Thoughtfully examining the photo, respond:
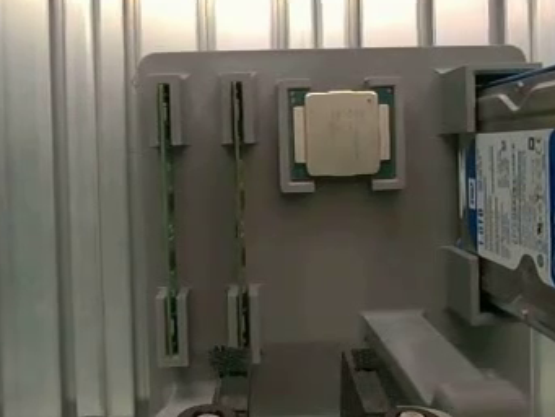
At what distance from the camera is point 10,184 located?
342 millimetres

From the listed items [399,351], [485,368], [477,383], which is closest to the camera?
[477,383]

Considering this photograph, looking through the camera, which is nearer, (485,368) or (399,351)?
(399,351)

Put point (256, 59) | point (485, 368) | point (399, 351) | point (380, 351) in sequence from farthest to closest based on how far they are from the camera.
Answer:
1. point (485, 368)
2. point (256, 59)
3. point (380, 351)
4. point (399, 351)

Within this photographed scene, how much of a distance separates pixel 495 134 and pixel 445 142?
0.187 ft

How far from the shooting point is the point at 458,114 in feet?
1.043

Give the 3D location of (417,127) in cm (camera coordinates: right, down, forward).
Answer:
(7.5, -4.3, 34.2)

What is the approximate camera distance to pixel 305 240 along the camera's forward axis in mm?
344

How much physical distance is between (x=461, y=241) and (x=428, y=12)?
0.415 ft

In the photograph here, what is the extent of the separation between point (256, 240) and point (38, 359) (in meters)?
0.135

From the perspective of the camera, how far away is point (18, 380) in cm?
35.1

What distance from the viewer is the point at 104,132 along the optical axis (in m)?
0.342

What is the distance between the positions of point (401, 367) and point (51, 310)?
190mm

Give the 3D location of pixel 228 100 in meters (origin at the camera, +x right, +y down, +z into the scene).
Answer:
(-0.024, -0.054, 0.317)

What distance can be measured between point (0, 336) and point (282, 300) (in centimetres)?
15.4

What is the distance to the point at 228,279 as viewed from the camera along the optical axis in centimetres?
34.3

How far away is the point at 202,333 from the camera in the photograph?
0.344 metres

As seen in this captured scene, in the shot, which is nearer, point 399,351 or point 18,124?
point 399,351

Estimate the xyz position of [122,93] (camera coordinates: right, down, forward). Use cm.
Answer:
(-8.3, -6.2, 34.1)

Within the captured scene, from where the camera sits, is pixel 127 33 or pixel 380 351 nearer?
pixel 380 351

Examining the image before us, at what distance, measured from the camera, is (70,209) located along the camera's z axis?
345 millimetres

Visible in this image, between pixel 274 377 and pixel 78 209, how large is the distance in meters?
0.138

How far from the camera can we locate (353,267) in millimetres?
347
